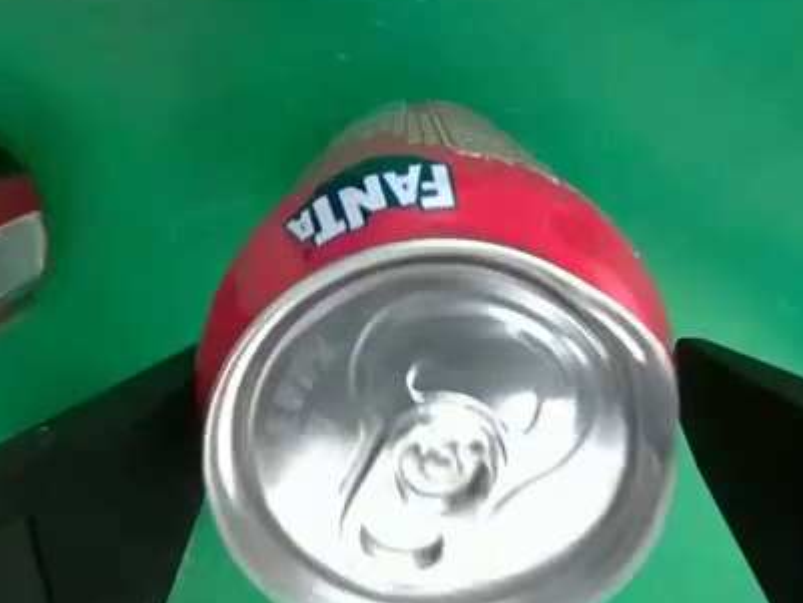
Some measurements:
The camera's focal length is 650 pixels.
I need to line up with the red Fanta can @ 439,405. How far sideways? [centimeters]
0.6 centimeters to the left
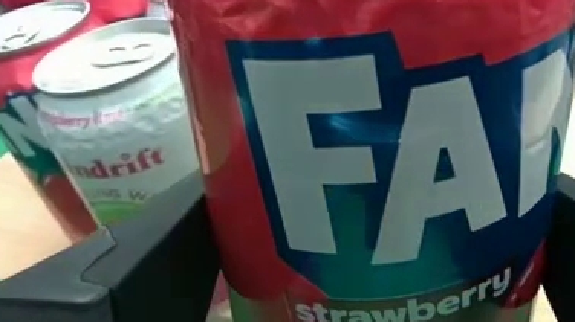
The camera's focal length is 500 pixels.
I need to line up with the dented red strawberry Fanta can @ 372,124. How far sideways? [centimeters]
0.6 centimeters to the left
